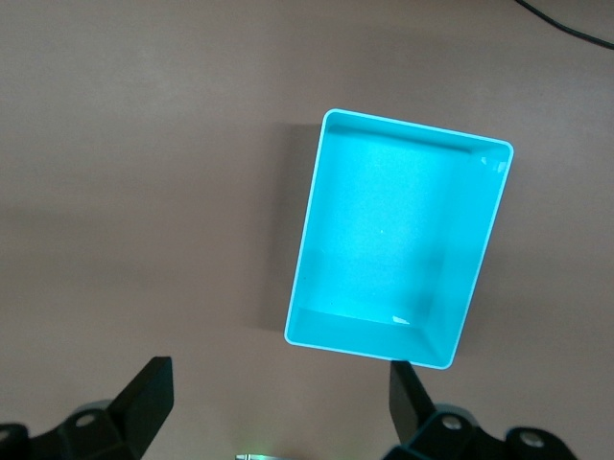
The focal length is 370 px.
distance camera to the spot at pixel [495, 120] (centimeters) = 54.7
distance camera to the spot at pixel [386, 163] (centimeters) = 56.3
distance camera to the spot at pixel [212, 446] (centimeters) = 67.4
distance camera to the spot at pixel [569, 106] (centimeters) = 54.1
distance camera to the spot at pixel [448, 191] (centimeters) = 57.0
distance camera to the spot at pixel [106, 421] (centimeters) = 10.7
